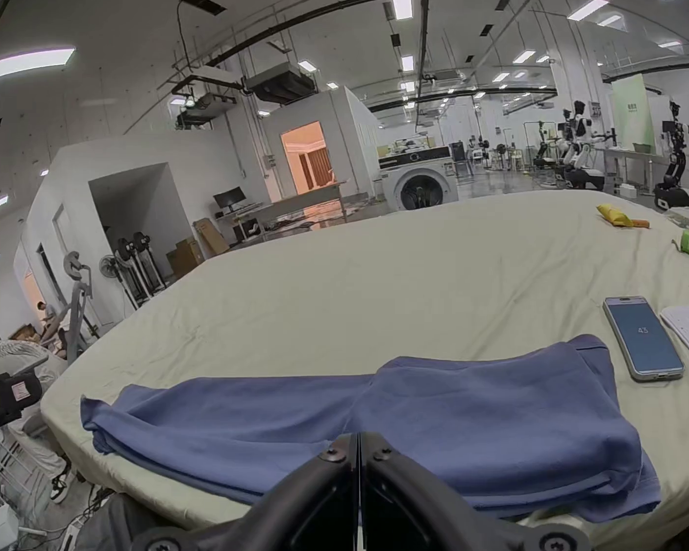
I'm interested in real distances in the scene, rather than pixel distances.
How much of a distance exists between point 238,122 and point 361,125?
3.236 meters

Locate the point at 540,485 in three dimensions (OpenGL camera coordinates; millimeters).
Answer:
(126, -131, -113)

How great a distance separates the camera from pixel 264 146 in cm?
683.0

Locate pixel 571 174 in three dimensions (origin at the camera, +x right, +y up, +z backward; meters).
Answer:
(3.711, 1.865, -3.463)

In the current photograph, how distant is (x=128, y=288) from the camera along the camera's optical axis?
140.51 inches

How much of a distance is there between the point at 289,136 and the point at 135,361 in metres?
7.760

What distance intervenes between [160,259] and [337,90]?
592.0 centimetres

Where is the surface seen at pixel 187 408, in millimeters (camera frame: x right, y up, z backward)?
(-210, -166, -301)

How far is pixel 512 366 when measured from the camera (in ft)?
0.694

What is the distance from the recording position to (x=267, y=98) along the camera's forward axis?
18.545 ft

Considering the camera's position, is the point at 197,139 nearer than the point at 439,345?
No

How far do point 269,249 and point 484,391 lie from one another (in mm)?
1069

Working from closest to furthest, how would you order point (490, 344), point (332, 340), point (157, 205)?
point (490, 344), point (332, 340), point (157, 205)

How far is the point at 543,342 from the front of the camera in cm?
26.0

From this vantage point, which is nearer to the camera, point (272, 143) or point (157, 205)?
point (157, 205)

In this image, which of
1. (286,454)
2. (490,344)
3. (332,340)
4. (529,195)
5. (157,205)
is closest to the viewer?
(286,454)

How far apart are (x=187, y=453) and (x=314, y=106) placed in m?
7.785

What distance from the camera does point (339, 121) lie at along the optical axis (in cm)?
651.8

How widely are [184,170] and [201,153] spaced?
0.768 metres

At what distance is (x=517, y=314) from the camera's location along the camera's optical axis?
0.320 m

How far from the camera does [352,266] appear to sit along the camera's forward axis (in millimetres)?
659

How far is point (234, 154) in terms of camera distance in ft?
21.620

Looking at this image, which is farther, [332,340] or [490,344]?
[332,340]
